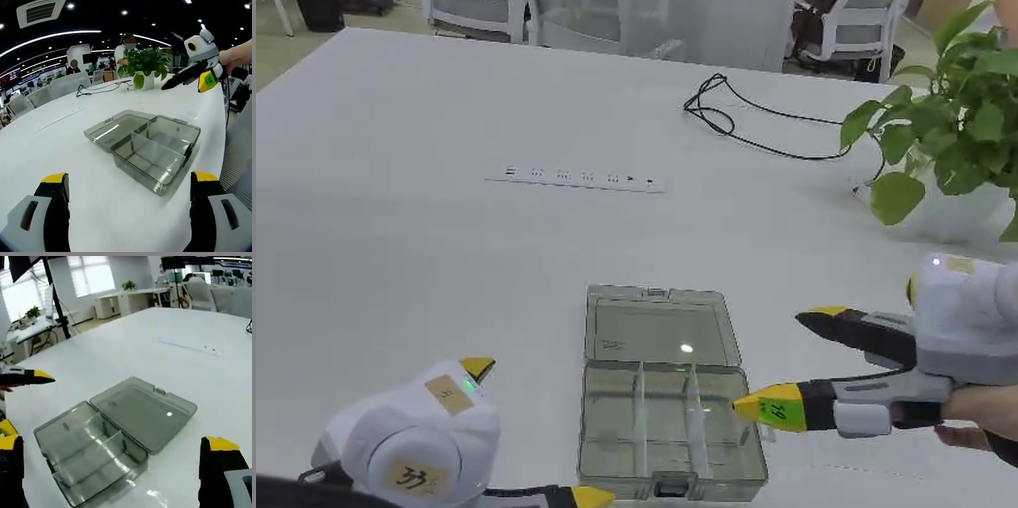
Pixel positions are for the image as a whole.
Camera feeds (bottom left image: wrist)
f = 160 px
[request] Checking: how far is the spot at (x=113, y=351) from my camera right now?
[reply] 0.55 meters
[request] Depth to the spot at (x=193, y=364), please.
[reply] 0.39 meters
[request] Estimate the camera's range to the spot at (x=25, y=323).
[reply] 2.56 meters
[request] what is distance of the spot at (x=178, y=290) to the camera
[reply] 3.12 meters
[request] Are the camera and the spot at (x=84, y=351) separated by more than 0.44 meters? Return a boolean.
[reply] true
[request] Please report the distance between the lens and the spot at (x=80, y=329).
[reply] 3.91 meters
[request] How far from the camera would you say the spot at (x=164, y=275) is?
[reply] 3.29 meters
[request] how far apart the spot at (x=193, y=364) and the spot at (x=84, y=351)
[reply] 0.41 meters
